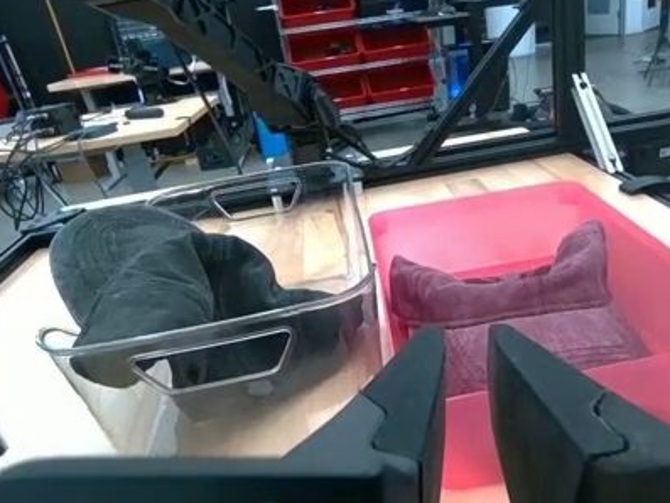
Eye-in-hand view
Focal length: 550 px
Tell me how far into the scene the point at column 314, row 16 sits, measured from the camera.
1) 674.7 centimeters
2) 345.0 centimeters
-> 2
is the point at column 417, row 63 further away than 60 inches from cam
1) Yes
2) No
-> 1
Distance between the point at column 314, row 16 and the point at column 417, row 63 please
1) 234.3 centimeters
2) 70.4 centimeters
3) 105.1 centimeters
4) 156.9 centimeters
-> 2
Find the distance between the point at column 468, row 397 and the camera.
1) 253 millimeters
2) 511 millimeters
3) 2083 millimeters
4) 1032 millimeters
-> 1
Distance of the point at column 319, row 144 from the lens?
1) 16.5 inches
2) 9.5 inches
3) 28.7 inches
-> 3
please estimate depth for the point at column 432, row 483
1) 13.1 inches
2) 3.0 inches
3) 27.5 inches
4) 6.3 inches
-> 2
